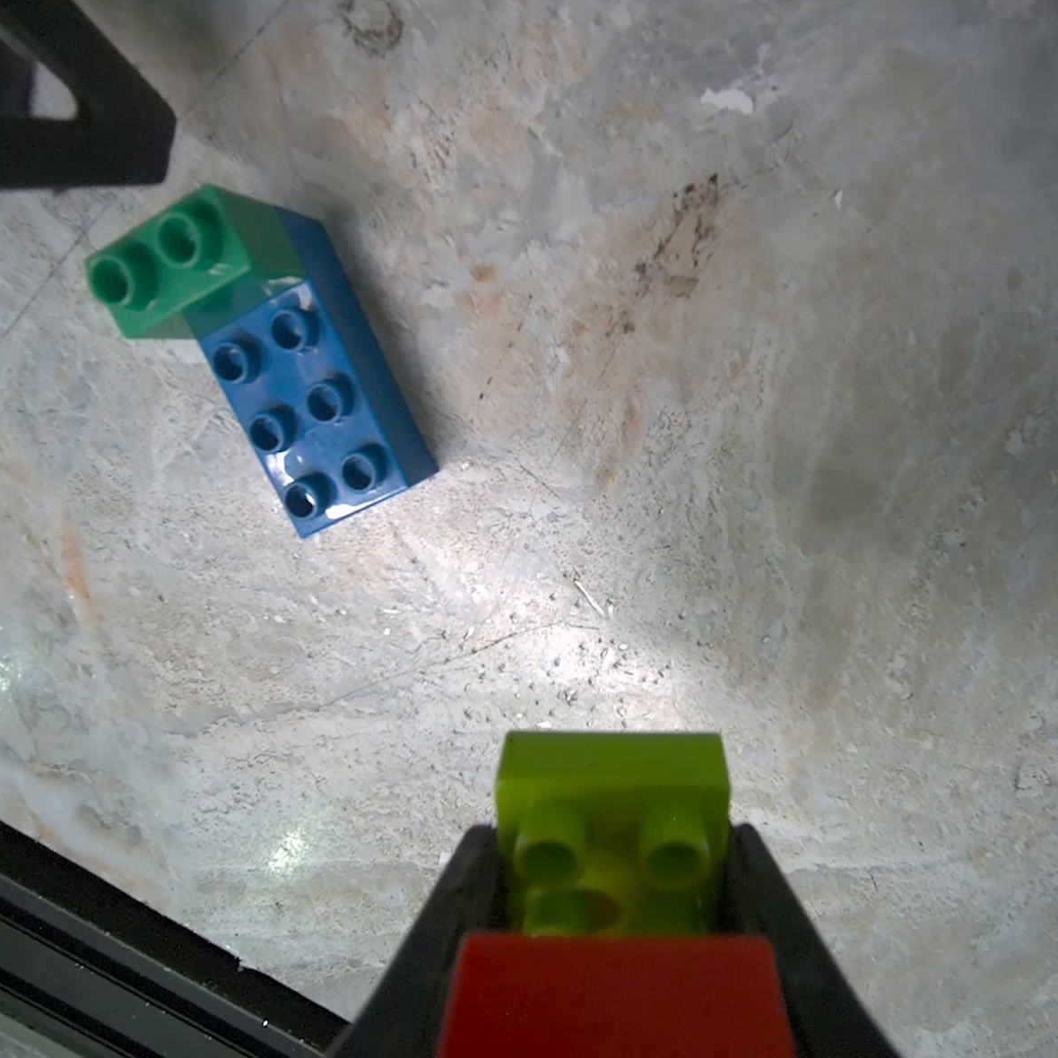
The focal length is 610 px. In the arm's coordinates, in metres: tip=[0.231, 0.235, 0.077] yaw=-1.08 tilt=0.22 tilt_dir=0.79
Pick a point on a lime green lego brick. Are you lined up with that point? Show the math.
Lime green lego brick: at (199, 264)
Where the gripper would land: (598, 859)
Gap right in the image ≈ -0.077 m
Gap up in the image ≈ 0.087 m
Image right, in the arm's axes = (cos(yaw), sin(yaw)) = (cos(-1.08), sin(-1.08)) = (0.471, -0.882)
Image up, in the arm's axes = (-sin(yaw), cos(yaw)) = (0.882, 0.471)
Move = gap right · image right + gap up · image up = -0.077 · (0.471, -0.882) + 0.087 · (0.882, 0.471) = (0.040, 0.109) m
Goal = tip + move = (0.231, 0.235) + (0.040, 0.109) = (0.271, 0.344) m
Distance to move = √(0.040² + 0.109²) = 0.116 m
Lined up (within 0.02 m)? 0.116 ≥ 0.02, so no
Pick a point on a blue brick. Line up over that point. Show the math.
Blue brick: at (294, 357)
Where the gripper would land: (598, 859)
Gap right in the image ≈ -0.073 m
Gap up in the image ≈ 0.071 m
Image right, in the arm's axes = (cos(yaw), sin(yaw)) = (cos(-1.08), sin(-1.08)) = (0.471, -0.882)
Image up, in the arm's axes = (-sin(yaw), cos(yaw)) = (0.882, 0.471)
Move = gap right · image right + gap up · image up = -0.073 · (0.471, -0.882) + 0.071 · (0.882, 0.471) = (0.028, 0.098) m
Goal = tip + move = (0.231, 0.235) + (0.028, 0.098) = (0.259, 0.333) m
Distance to move = √(0.028² + 0.098²) = 0.102 m
Already lined up (within 0.02 m)? 0.102 ≥ 0.02, so no
